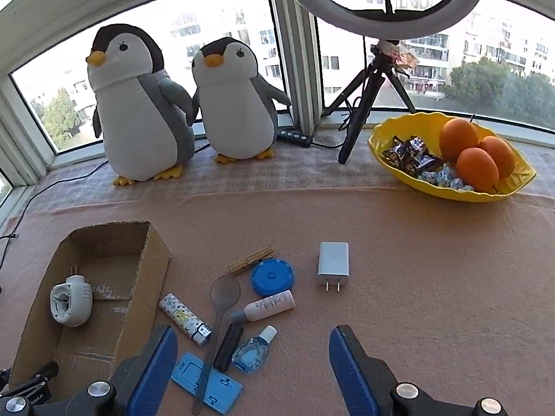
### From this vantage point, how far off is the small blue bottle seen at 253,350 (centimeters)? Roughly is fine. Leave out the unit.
30

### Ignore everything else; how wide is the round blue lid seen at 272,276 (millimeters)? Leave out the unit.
50

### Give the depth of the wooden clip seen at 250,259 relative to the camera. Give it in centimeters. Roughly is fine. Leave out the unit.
37

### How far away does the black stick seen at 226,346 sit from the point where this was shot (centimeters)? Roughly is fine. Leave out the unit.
31

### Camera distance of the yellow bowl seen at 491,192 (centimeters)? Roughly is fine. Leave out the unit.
34

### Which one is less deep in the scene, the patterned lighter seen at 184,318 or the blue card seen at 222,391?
blue card

